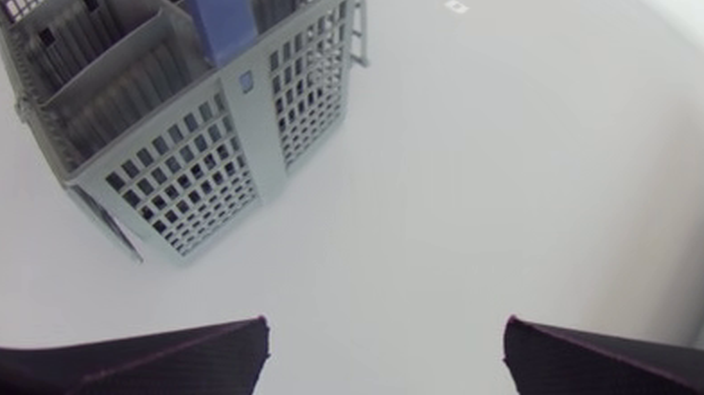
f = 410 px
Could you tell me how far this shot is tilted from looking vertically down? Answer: approximately 26 deg
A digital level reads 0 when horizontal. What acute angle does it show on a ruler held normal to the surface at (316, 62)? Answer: approximately 1 deg
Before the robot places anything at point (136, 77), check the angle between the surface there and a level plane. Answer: approximately 67 deg
